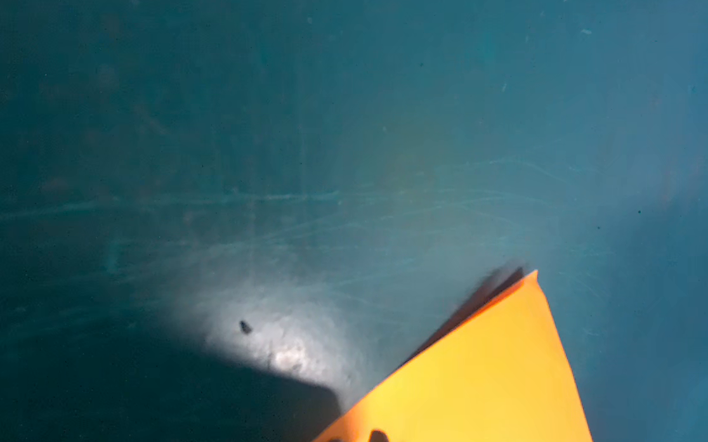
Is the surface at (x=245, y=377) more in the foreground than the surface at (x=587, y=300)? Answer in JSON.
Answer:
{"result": true}
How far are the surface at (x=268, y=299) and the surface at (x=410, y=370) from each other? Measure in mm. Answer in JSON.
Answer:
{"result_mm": 46}
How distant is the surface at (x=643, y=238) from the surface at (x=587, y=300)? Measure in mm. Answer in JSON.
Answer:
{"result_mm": 56}
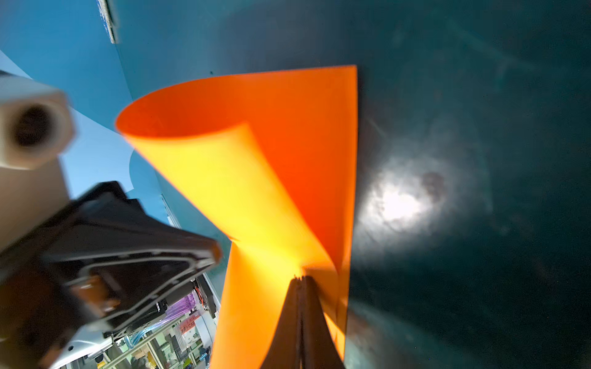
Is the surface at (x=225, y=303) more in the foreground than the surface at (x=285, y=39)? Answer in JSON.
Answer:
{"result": false}
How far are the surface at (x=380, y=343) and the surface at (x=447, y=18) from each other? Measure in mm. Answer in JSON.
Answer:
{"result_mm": 87}
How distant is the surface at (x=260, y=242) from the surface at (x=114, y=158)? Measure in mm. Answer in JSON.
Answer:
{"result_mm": 645}
